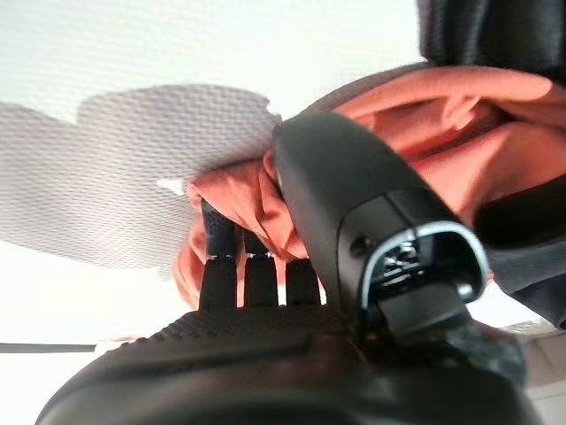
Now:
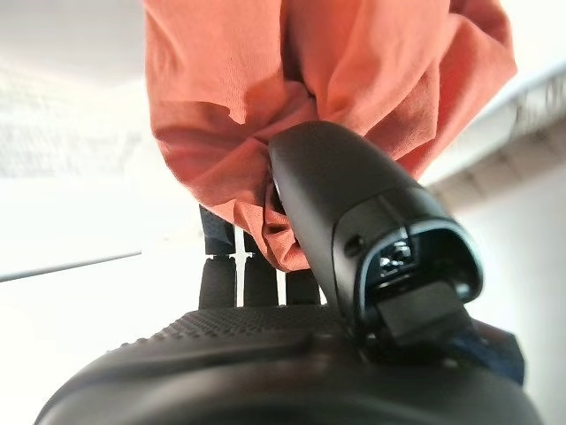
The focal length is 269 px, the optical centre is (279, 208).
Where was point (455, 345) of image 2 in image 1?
on the gripper
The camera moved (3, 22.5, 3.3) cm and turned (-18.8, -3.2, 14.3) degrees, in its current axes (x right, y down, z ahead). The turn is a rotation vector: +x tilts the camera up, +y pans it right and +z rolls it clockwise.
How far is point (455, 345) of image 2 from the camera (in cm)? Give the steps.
Match in image 1: it moves with the camera, so can't triangulate
Depth ≈ 4.8 cm
